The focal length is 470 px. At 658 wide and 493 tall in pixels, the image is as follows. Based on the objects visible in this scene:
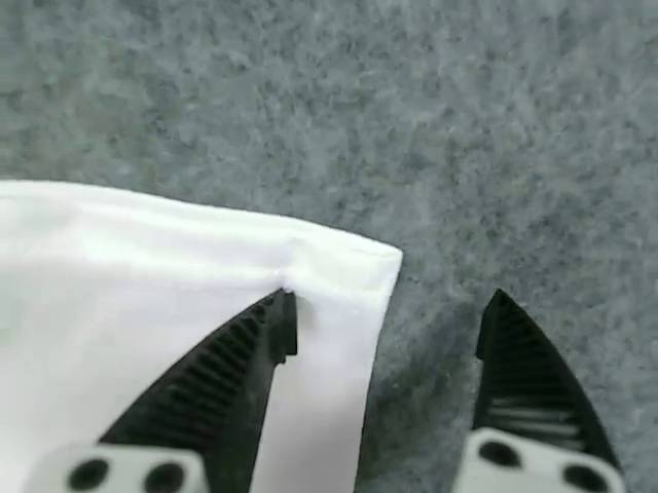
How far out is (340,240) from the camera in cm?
11.8

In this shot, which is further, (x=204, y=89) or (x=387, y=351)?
(x=387, y=351)

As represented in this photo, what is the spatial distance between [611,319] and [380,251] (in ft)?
0.235

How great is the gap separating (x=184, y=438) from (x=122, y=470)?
0.011 m

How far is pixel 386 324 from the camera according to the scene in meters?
0.126

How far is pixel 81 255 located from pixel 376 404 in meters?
0.087

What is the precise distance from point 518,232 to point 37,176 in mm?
119

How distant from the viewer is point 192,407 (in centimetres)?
8.8

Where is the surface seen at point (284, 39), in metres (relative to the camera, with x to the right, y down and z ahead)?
(-0.009, -0.046, 0.107)

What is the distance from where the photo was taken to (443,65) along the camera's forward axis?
11.2 centimetres

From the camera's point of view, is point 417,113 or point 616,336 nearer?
point 417,113

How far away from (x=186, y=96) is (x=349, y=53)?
1.53 inches

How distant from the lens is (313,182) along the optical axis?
11.6cm

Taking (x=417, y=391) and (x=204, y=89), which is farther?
(x=417, y=391)

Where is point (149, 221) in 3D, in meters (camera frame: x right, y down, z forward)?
(-0.042, -0.005, 0.112)

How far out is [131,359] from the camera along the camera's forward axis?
0.120 metres

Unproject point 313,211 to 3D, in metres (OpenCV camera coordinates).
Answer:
(-0.003, -0.007, 0.117)

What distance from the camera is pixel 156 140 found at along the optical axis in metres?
0.108

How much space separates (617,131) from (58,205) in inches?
5.44

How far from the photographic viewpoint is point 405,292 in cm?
12.5

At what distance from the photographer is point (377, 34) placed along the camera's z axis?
109 millimetres
